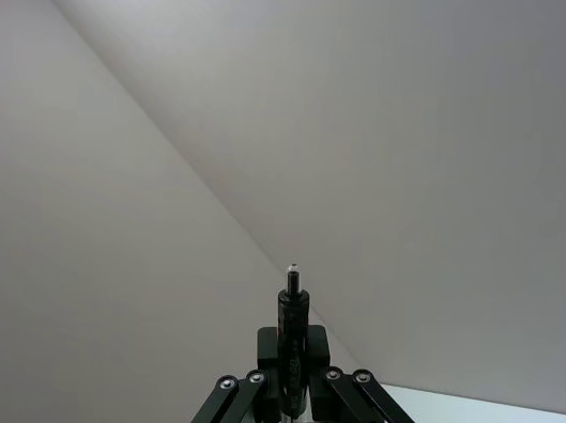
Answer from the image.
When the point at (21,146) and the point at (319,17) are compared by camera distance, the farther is the point at (21,146).
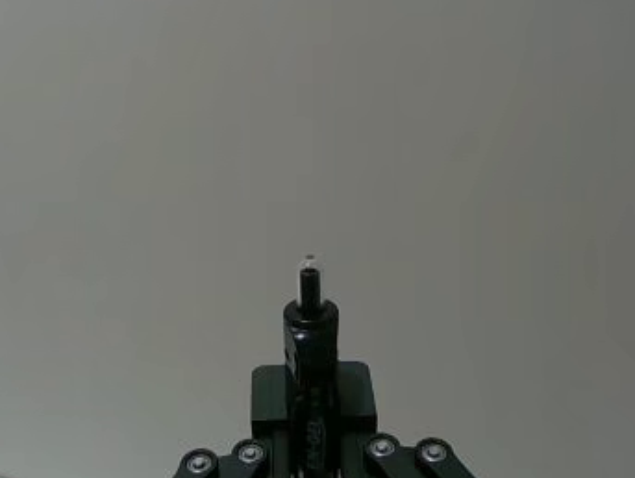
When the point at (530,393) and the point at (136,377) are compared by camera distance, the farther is the point at (136,377).
